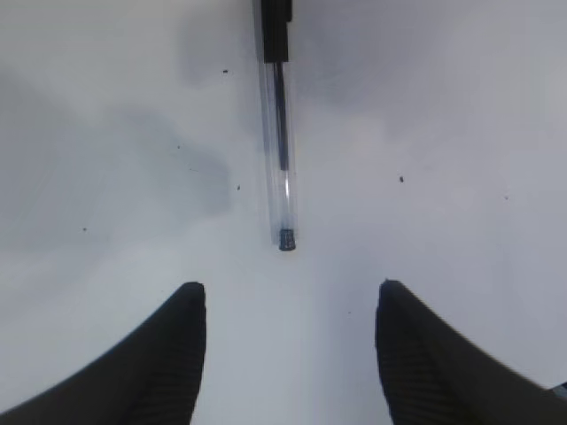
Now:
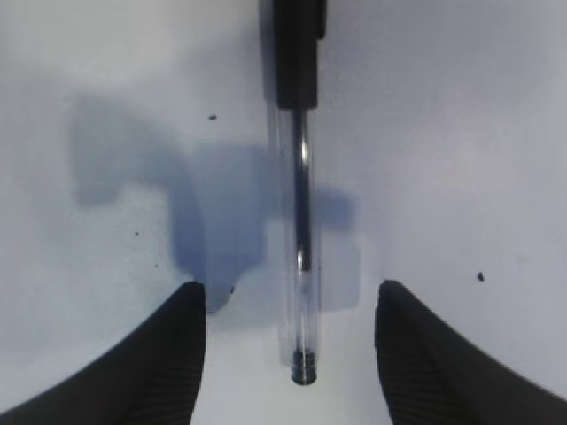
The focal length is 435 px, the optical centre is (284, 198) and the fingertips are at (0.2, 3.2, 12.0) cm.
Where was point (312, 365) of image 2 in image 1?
[292, 236]
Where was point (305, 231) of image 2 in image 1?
[283, 142]
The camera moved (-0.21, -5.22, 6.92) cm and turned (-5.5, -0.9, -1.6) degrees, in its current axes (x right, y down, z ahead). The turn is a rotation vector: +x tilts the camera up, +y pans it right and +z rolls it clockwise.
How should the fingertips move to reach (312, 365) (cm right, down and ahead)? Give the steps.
Same point in image 1: (292, 236)
Lens distortion: small
Corrected for the turn = (292, 236) rotated by (5.5, 0.9, 1.6) degrees = (298, 194)
Shift in y = 194 - 365 = -171 px
Pixels from centre = 194 - 198 = -4 px
Depth = (focal length * move down - pixels from centre * move ahead) / shift = (435 * (-5.22) - (-4) * 6.92) / (-171) = (-2270.7 - (-27.68)) / (-171) = -2243.02 / (-171) = 13.1 cm
Right of the camera = (x - centre x) * depth / focal length = (312 - 284) * 13.1 / 435 = 0.8 cm
Down from the camera = (y - centre y) * depth / focal length = (365 - 198) * 13.1 / 435 = 5.0 cm
From the fingertips = (right, down, depth) - fingertips = (0.8, 5.0, 13.1) - (0.2, 3.2, 12.0) = (0.6, 1.8, 1.1) cm
Between the fingers? no
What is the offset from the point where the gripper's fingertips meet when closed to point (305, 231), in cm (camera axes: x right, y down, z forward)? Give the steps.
Same point in image 1: (283, 142)
Lens distortion: small
Corrected for the turn = (283, 142) rotated by (5.5, 0.9, 1.6) degrees = (292, 99)
Shift in y = 99 - 231 = -132 px
Pixels from centre = 99 - 198 = -99 px
Depth = (focal length * move down - pixels from centre * move ahead) / shift = (435 * (-5.22) - (-99) * 6.92) / (-132) = (-2270.7 - (-685.08)) / (-132) = -1585.62 / (-132) = 12.0 cm
Right of the camera = (x - centre x) * depth / focal length = (305 - 284) * 12.0 / 435 = 0.6 cm
Down from the camera = (y - centre y) * depth / focal length = (231 - 198) * 12.0 / 435 = 0.9 cm
From the fingertips = (right, down, depth) - fingertips = (0.6, 0.9, 12.0) - (0.2, 3.2, 12.0) = (0.4, -2.3, 0.0) cm
Between the fingers? no
